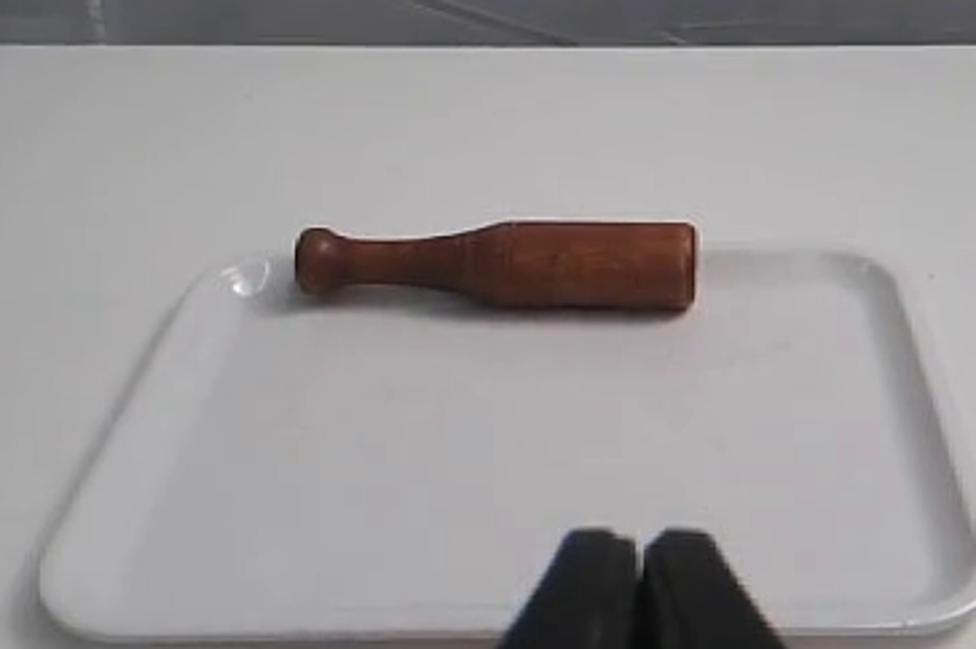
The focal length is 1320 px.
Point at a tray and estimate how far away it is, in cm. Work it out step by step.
Pixel: (513, 457)
Endpoints: (98, 451), (959, 440)
Size in pixels = √((959 − 98)² + (451 − 440)²) = 861 px
Physical size ≈ 27.2 cm
Distance from the camera = focal length × physical size ÷ size in pixels = 1320 × 27.2 ÷ 861 = 41.7 cm
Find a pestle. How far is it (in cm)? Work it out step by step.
Pixel: (497, 264)
Endpoints: (295, 262), (695, 270)
Size in pixels = √((695 − 295)² + (270 − 262)²) = 400 px
Physical size ≈ 15.0 cm
Distance from the camera = focal length × physical size ÷ size in pixels = 1320 × 15.0 ÷ 400 = 49.5 cm
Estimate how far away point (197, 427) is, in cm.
43.6
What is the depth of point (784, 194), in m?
0.572
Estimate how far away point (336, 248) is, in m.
0.498
